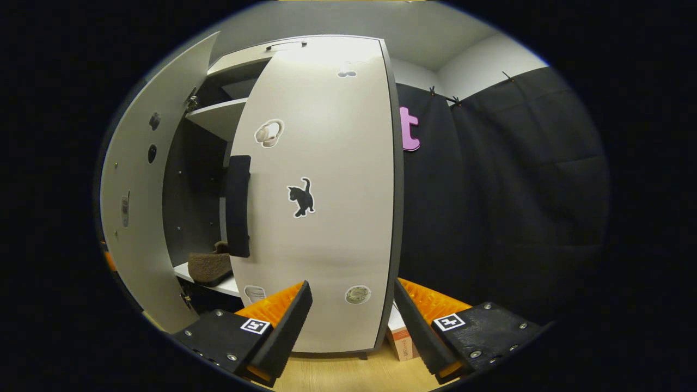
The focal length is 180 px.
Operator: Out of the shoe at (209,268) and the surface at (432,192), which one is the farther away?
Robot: the surface at (432,192)
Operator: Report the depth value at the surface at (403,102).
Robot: about 71.3cm
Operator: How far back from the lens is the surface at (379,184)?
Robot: about 25.0cm
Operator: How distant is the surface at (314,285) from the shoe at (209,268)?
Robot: about 23.6cm
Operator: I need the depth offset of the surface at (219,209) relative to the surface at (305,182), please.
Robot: about 28.8cm
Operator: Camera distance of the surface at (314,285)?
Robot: about 22.6cm
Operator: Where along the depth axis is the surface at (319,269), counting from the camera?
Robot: about 22.8cm
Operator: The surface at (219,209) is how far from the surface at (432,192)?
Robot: about 88.0cm
